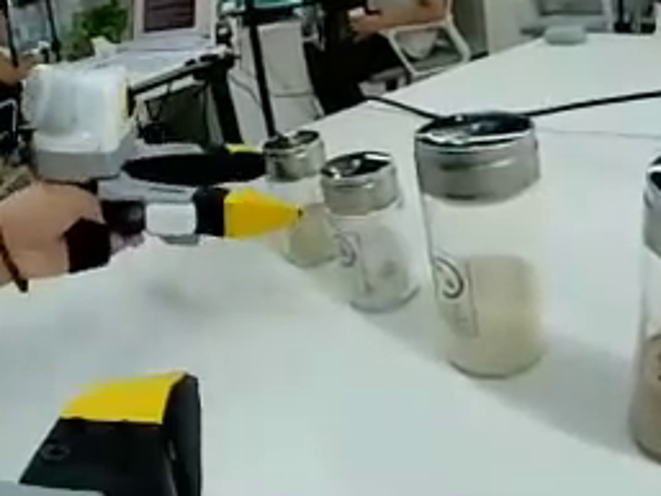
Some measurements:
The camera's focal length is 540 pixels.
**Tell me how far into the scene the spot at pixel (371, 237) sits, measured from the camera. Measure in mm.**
Its depth is about 302 mm.

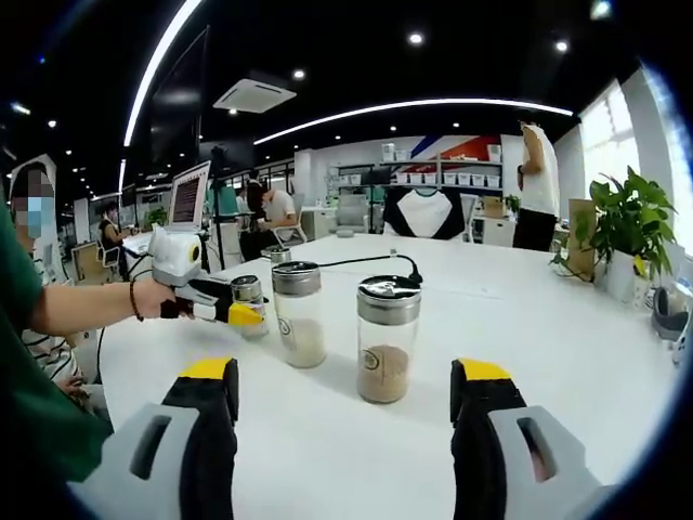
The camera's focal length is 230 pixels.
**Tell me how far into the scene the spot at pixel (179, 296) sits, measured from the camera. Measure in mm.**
Its depth is about 246 mm.

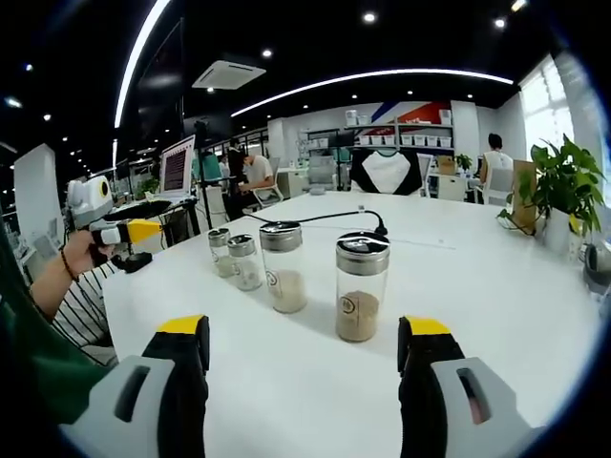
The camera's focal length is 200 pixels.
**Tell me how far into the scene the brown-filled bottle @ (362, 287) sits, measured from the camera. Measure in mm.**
Its depth is about 179 mm.

